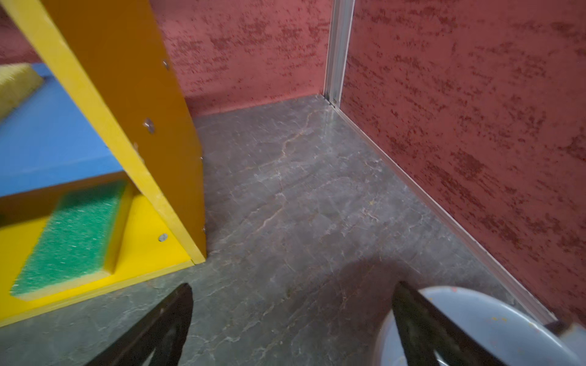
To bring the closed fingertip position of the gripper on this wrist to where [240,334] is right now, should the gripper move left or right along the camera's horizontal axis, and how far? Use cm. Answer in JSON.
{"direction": "left", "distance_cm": 4.2}

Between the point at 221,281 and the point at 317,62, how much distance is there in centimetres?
46.0

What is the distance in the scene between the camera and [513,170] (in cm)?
22.9

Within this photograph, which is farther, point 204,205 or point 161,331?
point 204,205

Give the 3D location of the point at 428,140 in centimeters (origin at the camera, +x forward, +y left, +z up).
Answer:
(31.8, -21.6, 5.3)

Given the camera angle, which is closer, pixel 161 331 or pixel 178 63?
pixel 161 331

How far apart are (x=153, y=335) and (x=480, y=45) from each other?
14.18 inches

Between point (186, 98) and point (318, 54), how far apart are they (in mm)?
303

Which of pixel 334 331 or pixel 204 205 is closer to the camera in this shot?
pixel 334 331

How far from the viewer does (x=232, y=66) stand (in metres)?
0.420

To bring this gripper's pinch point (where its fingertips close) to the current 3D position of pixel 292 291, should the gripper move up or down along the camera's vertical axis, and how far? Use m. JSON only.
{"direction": "down", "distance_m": 0.055}

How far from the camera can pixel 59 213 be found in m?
0.229

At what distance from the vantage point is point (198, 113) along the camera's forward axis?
1.480 ft

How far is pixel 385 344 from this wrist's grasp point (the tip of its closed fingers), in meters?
0.069

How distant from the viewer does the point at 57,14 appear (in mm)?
84

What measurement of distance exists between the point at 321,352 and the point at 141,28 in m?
0.305

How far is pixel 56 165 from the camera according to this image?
0.378 feet

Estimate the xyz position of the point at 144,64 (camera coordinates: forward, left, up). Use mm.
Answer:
(168, 118, 87)

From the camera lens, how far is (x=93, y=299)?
20.1cm

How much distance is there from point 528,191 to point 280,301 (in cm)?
28.4

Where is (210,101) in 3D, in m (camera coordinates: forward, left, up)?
(0.446, 0.171, 0.154)

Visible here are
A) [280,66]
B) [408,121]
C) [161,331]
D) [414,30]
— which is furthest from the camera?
[280,66]

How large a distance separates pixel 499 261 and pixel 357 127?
0.320 m

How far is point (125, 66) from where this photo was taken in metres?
0.135

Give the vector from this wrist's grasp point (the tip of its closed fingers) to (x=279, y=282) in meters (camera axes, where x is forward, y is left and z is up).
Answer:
(0.115, 0.009, -0.049)

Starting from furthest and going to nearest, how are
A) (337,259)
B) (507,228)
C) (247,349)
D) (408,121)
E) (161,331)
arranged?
(408,121)
(507,228)
(337,259)
(247,349)
(161,331)

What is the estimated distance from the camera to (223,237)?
24.1 centimetres
